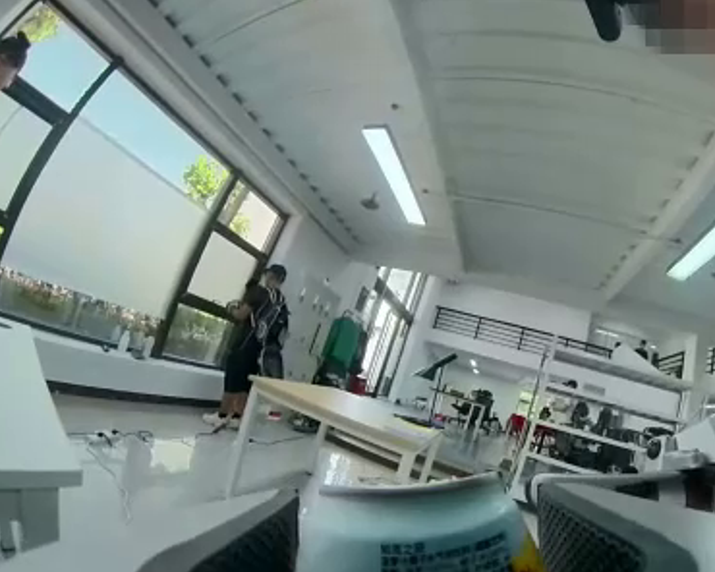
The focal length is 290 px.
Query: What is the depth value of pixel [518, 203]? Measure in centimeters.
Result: Approximately 241.9 centimeters.
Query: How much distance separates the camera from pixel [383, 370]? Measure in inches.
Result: About 187.4 inches from the camera.
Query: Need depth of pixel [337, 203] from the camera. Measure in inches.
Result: About 149.5 inches.
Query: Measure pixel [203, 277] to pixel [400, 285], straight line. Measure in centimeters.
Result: Around 301.0 centimeters.
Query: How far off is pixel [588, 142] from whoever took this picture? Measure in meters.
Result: I'd say 1.544 meters.
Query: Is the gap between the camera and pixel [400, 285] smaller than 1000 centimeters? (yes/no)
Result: Yes.
